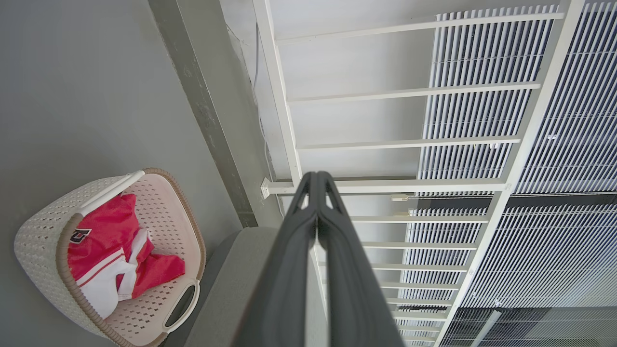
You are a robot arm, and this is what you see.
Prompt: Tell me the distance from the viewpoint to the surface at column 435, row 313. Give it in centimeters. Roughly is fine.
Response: 143 cm

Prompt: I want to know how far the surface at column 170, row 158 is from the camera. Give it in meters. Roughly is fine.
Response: 0.63 m

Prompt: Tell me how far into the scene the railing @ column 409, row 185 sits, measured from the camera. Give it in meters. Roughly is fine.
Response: 0.95 m

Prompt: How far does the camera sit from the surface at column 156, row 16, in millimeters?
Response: 573 mm

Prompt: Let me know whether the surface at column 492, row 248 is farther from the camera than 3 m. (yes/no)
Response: no

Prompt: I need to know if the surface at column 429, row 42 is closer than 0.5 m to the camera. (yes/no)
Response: no

